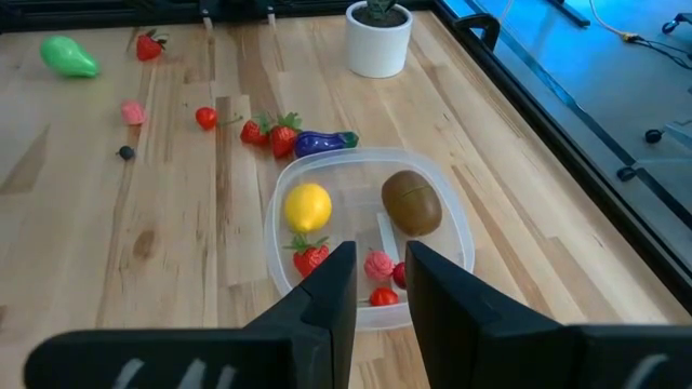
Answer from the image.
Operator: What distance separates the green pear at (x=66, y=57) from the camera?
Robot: 45.5 cm
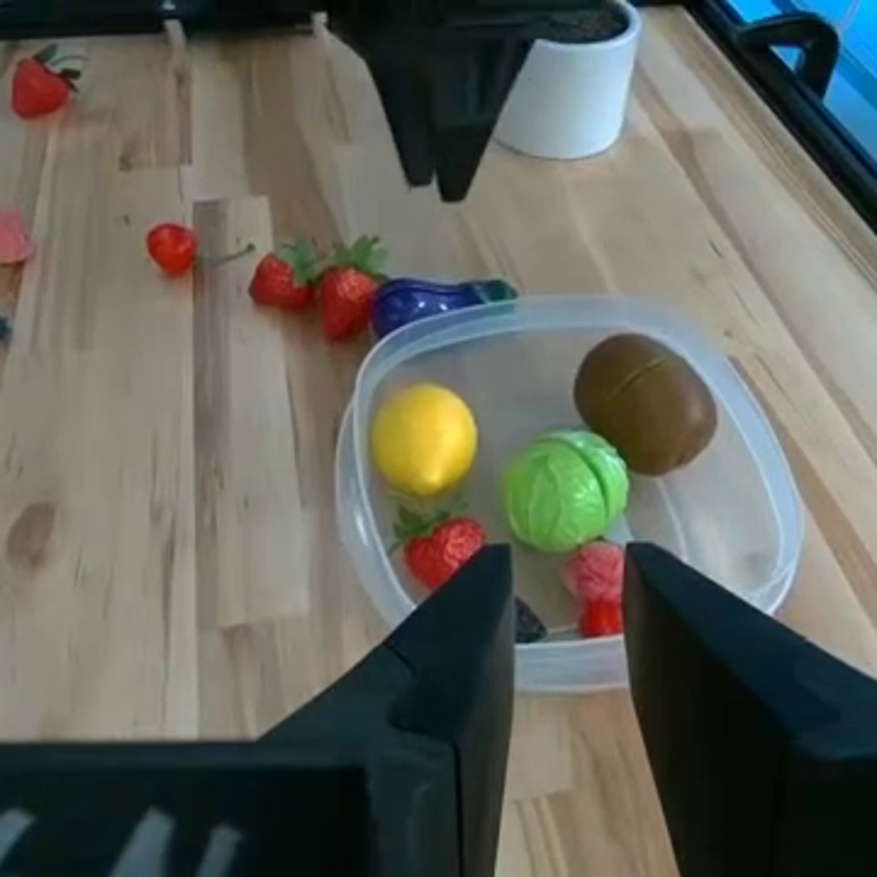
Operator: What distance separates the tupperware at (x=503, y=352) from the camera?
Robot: 41.2 cm
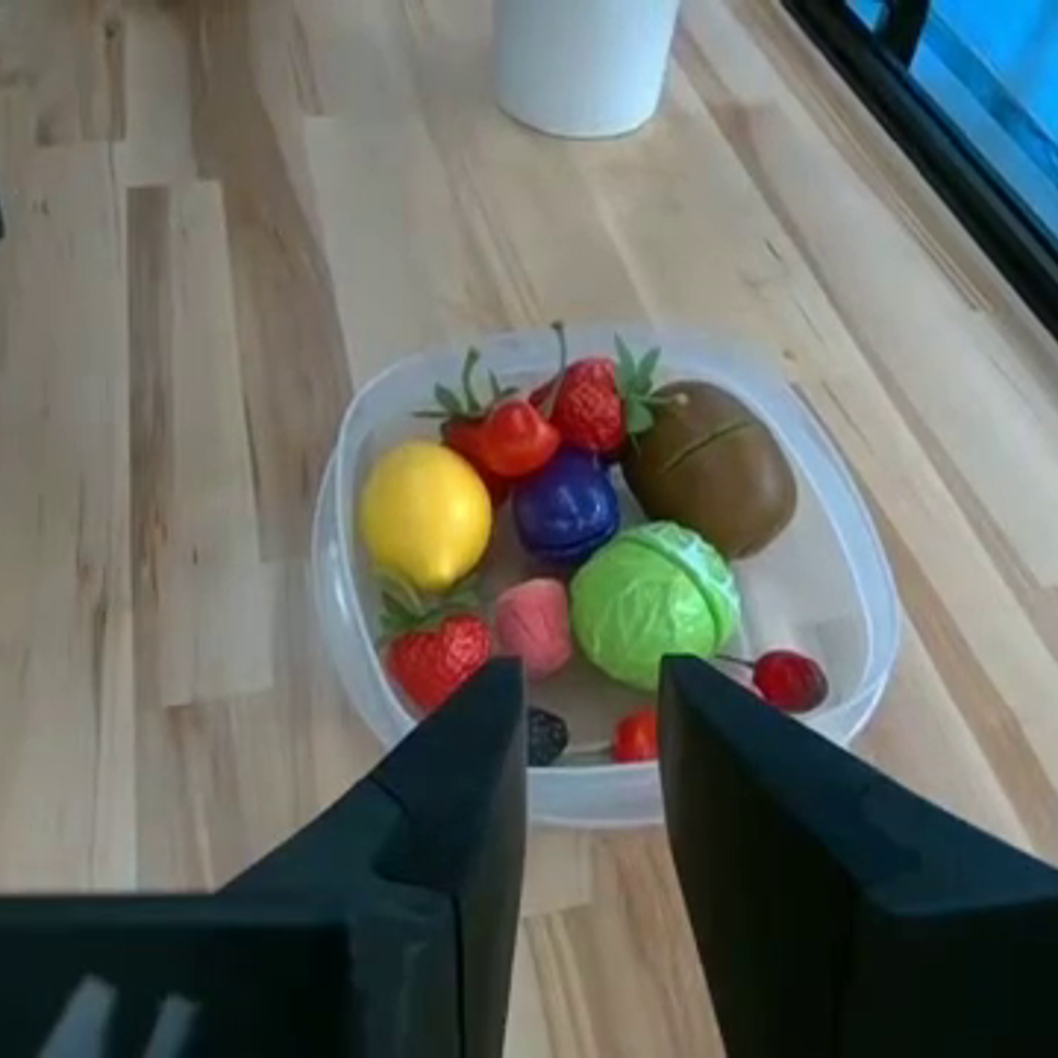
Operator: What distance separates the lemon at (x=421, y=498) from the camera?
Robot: 30.4 cm
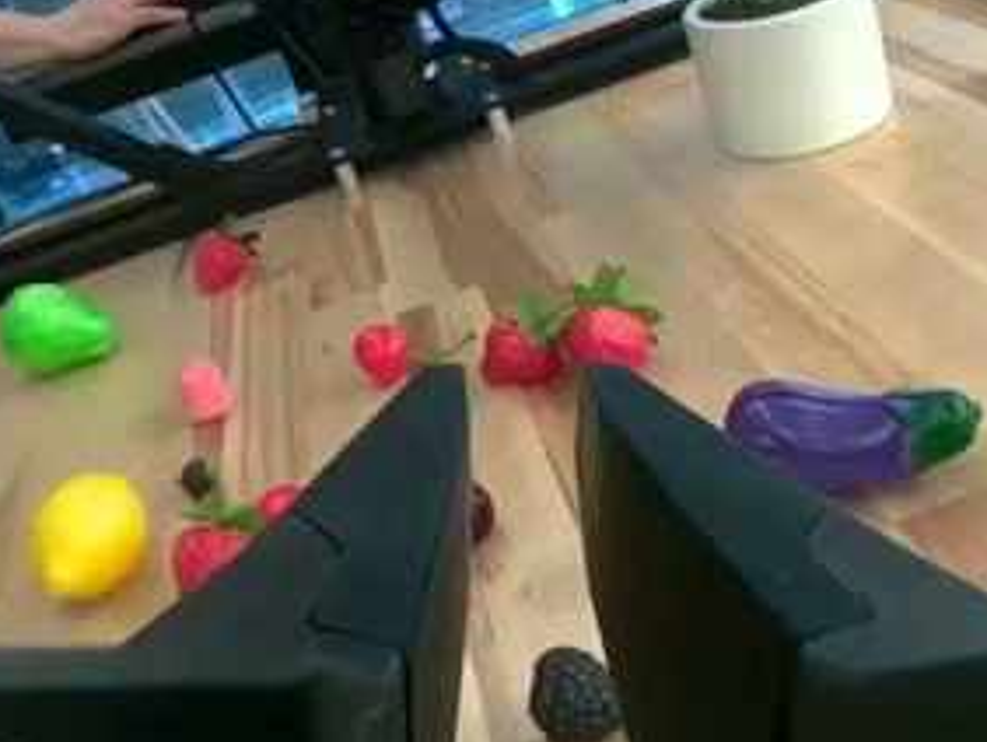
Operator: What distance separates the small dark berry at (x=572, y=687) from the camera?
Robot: 29.9 cm
